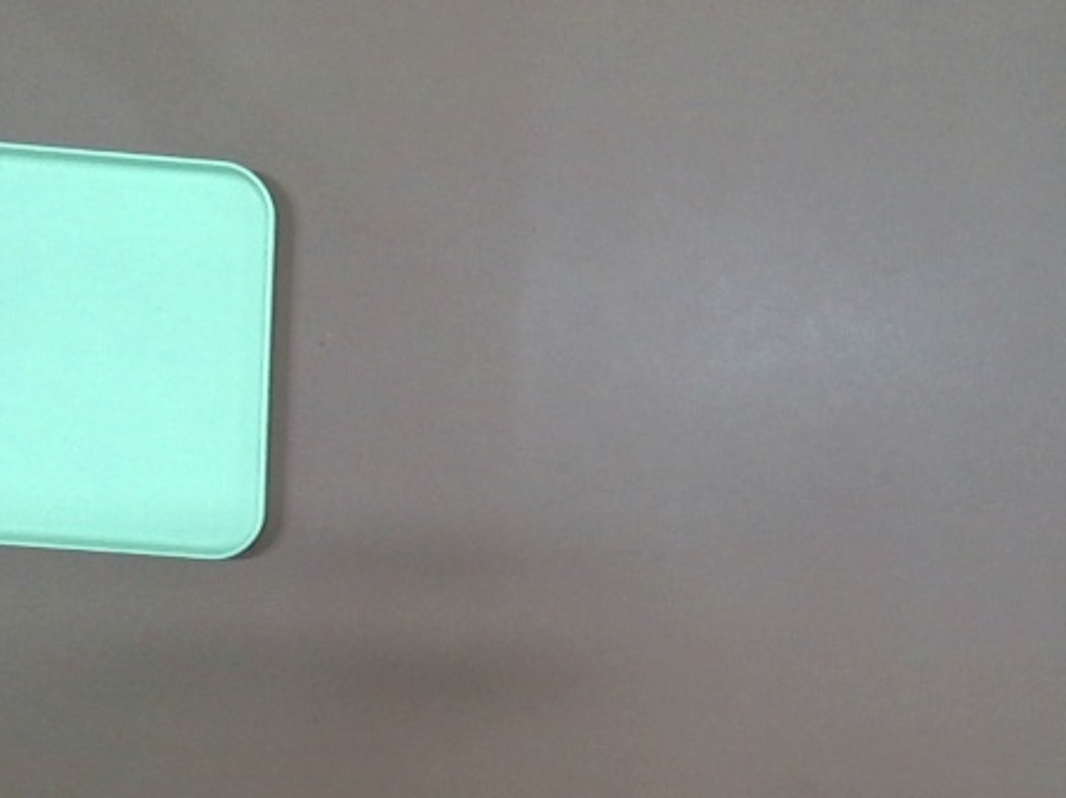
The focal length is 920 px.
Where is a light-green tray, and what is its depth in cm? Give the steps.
Position in the image: (74, 299)
Opposite edges: (59, 546), (76, 149)
Apparent span = sqrt((76 - 59)^2 + (546 - 149)^2) = 397 px
True span ≈ 26.7 cm
Depth = focal length * true span / apparent span = 920 * 26.7 / 397 = 61.9 cm
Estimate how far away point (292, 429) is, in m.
0.626
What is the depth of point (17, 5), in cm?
59.4
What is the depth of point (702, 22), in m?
0.605
